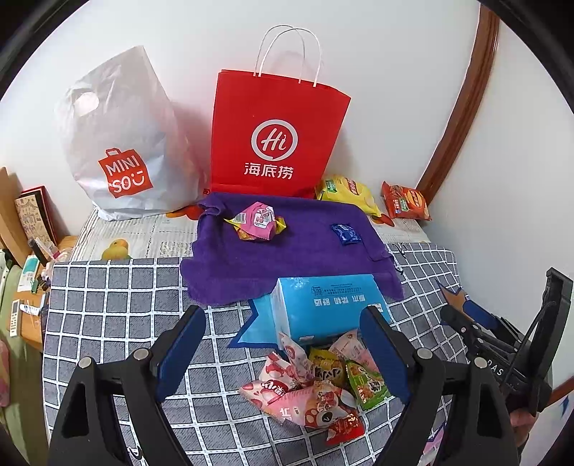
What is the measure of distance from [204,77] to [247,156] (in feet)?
0.672

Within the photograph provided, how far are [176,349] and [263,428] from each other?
207 mm

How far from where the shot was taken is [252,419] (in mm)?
201

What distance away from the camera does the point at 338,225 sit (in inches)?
18.04

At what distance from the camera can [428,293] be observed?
1.319ft

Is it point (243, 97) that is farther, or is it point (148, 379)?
point (243, 97)

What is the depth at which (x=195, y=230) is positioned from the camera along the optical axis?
385 mm

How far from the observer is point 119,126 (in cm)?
21.5

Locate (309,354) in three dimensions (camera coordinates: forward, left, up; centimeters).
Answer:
(26.0, -3.3, -13.5)

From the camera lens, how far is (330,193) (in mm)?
493

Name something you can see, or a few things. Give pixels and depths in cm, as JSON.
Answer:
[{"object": "small blue packet", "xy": [345, 233], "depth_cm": 43.7}, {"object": "white Miniso plastic bag", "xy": [121, 143], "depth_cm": 24.0}, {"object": "blue tissue pack", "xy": [326, 308], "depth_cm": 26.7}, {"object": "purple towel", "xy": [287, 258], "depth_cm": 38.1}, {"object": "red paper bag", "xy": [276, 140], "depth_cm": 36.1}]

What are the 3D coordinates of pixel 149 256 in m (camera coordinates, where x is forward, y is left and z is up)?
(0.321, 0.224, -0.013)

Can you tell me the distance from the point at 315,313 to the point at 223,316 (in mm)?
125

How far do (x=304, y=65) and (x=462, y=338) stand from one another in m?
0.675

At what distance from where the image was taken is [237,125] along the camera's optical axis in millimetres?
326

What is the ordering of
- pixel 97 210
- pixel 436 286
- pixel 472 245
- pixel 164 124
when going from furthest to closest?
1. pixel 472 245
2. pixel 436 286
3. pixel 97 210
4. pixel 164 124

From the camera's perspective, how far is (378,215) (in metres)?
0.534

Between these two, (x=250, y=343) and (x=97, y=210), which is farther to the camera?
(x=97, y=210)
